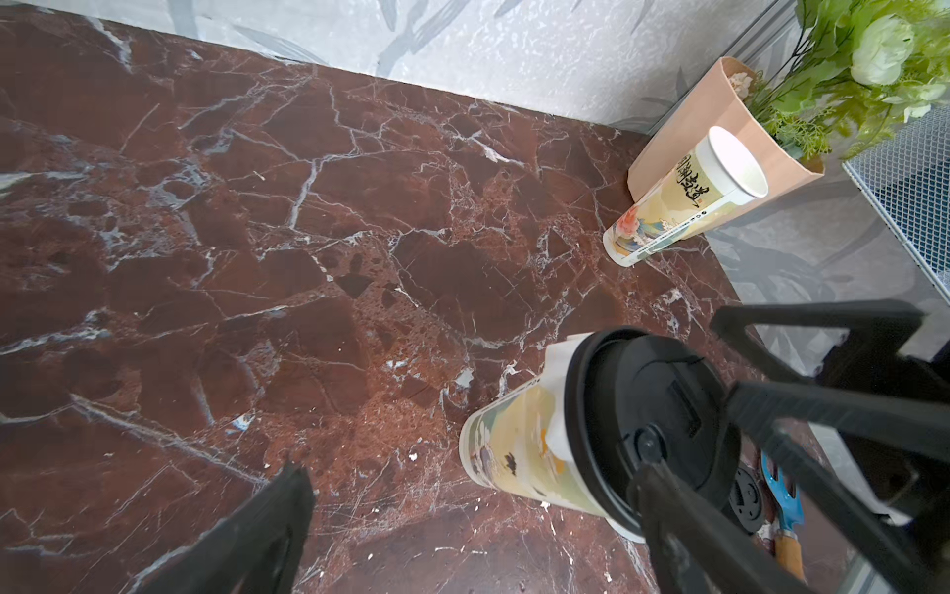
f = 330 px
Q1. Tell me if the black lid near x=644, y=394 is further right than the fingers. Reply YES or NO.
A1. YES.

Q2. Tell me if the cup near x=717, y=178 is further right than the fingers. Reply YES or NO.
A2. YES.

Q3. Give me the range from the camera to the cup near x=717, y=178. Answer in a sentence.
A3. From the lens, the cup near x=717, y=178 is about 13.8 inches away.

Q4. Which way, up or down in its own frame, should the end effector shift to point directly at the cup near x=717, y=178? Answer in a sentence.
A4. To aim directly at the cup near x=717, y=178, the end effector must shift, in its own frame, up.

